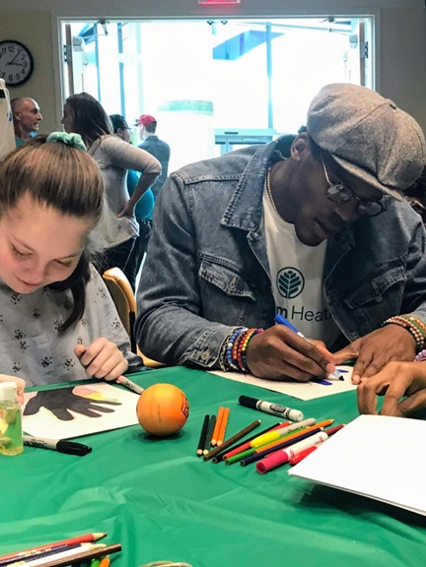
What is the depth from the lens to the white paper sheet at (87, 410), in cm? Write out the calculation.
Edges: (22, 418), (136, 404)
Actual size parallel to the image plane ≈ 17.3 cm
Apparent size = sqrt((136 - 22)^2 + (418 - 404)^2) = 115 px
Focal length ≈ 680 px
Depth = focal length * actual size / apparent size = 680 * 17.3 / 115 = 102.3 cm
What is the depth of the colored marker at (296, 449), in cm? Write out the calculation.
Edges: (255, 469), (328, 435)
Actual size parallel to the image plane ≈ 10.1 cm
Apparent size = sqrt((328 - 255)^2 + (469 - 435)^2) = 81 px
Depth = focal length * actual size / apparent size = 680 * 10.1 / 81 = 84.8 cm
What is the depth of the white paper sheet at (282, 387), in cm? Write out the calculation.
Edges: (209, 372), (352, 367)
Actual size parallel to the image plane ≈ 25.0 cm
Apparent size = sqrt((352 - 209)^2 + (372 - 367)^2) = 143 px
Depth = focal length * actual size / apparent size = 680 * 25.0 / 143 = 118.9 cm
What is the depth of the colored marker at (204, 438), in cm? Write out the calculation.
Edges: (210, 415), (200, 456)
Actual size parallel to the image plane ≈ 5.8 cm
Apparent size = sqrt((210 - 200)^2 + (456 - 415)^2) = 42 px
Depth = focal length * actual size / apparent size = 680 * 5.8 / 42 = 93.9 cm
